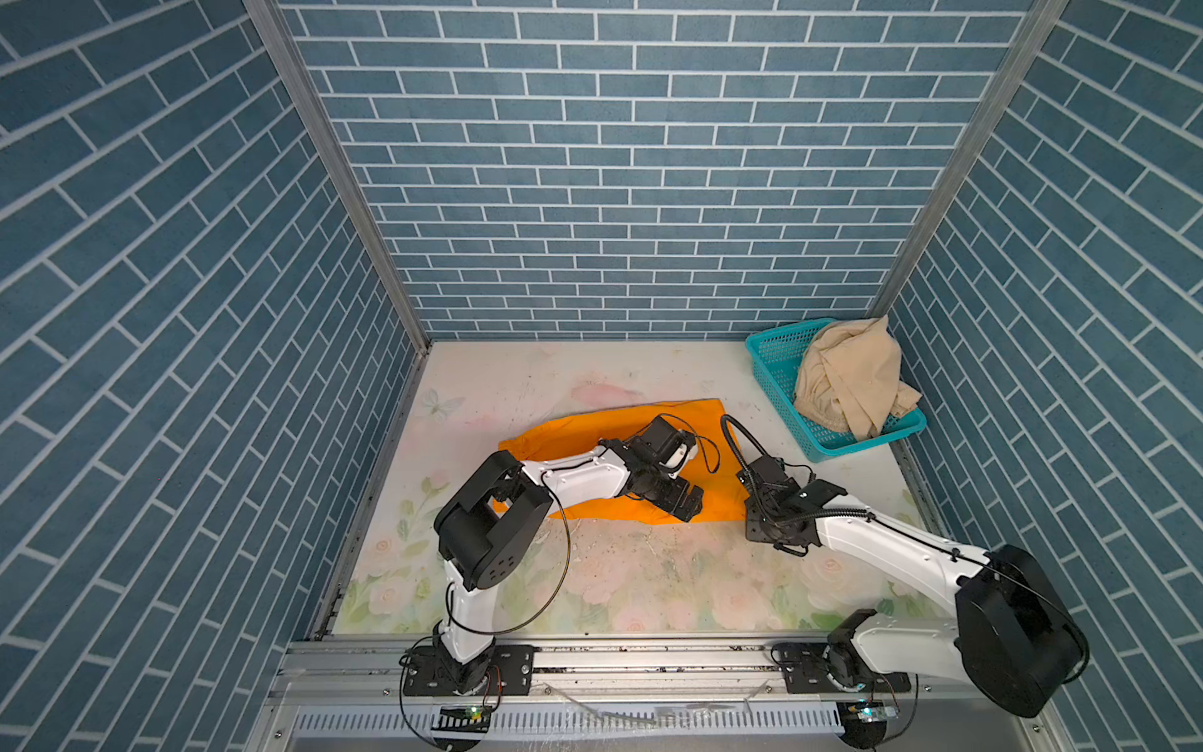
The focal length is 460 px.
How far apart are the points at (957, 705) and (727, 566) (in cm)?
42.7
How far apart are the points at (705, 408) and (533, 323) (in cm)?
51.8
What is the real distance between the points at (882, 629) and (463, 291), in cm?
108.2
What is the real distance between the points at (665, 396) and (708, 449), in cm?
31.4
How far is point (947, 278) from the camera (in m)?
0.962
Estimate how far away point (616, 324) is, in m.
1.248
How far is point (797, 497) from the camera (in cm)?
63.8
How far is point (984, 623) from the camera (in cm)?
41.6
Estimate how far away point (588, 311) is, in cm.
121.1
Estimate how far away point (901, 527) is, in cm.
53.2
